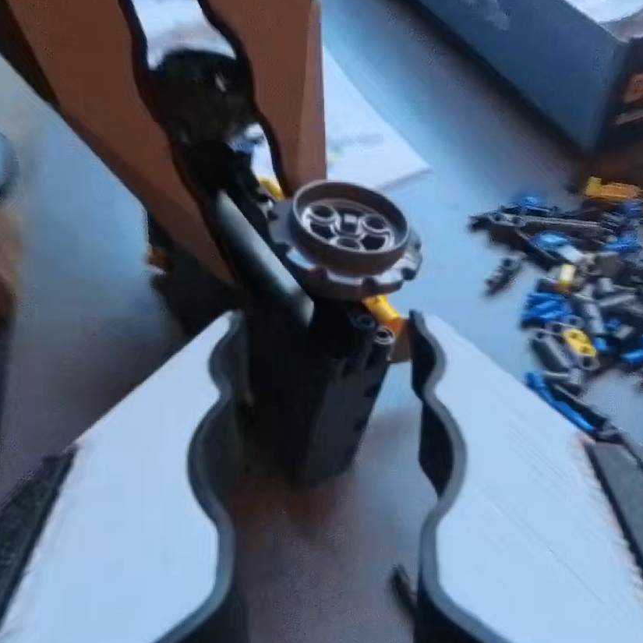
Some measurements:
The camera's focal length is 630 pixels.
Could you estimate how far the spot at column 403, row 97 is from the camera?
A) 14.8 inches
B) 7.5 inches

A

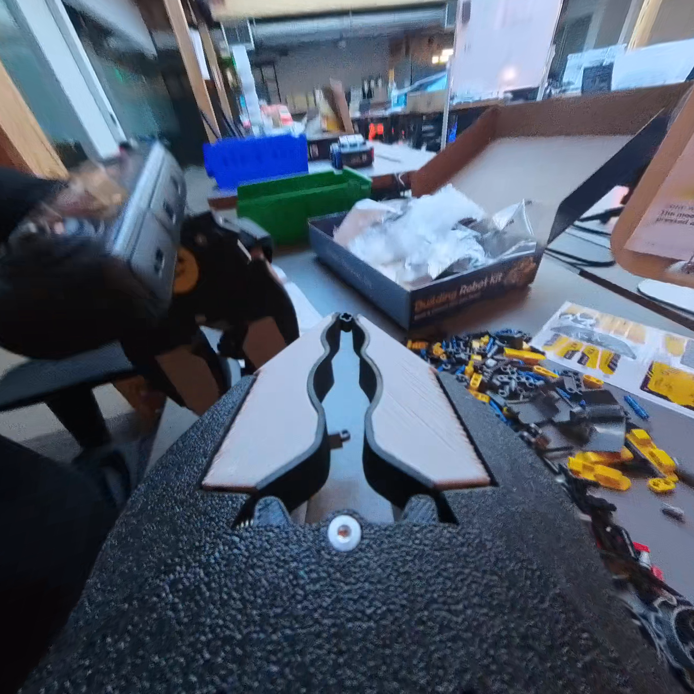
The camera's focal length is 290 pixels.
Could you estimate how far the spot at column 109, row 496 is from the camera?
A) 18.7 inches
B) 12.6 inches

B

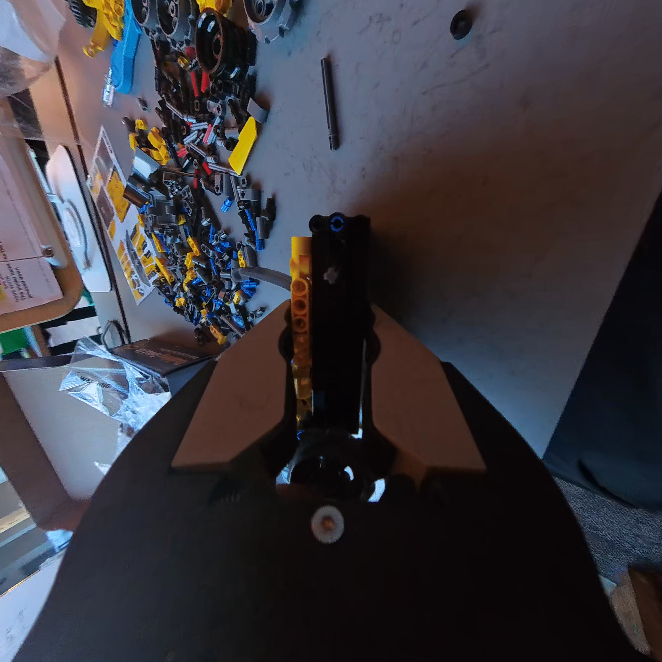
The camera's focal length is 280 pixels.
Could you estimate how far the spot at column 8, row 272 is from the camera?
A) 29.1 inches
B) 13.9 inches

B

